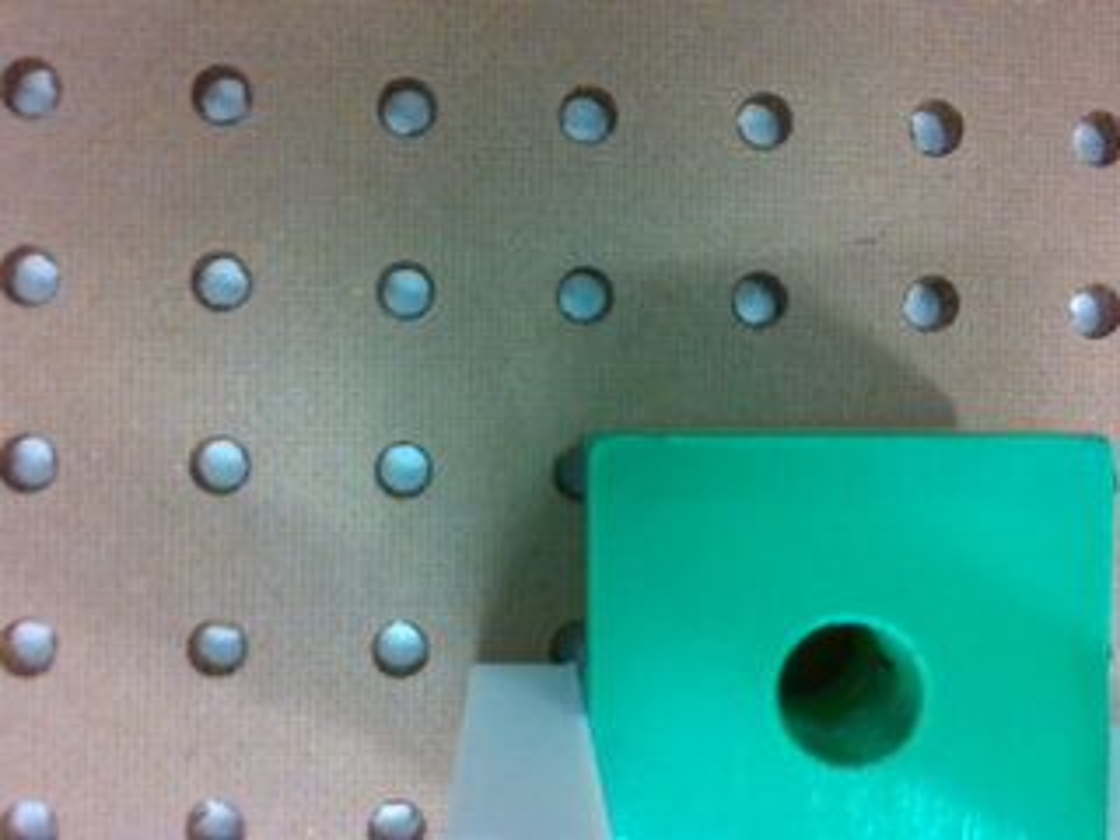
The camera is 0.15 metres above the tabletop.
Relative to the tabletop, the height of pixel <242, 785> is 0.00 metres.
